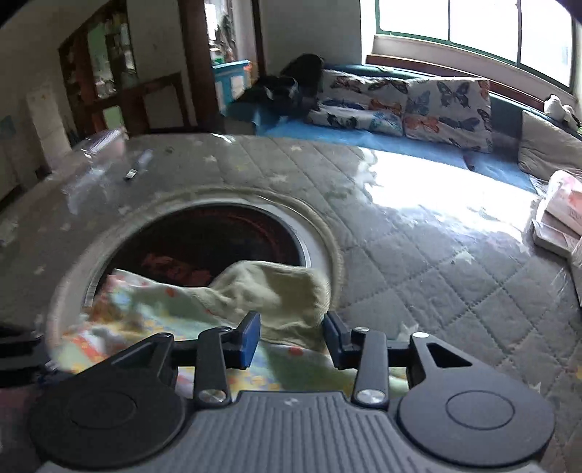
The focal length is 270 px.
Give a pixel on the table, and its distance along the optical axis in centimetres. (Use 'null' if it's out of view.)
418,255, 23.8 centimeters
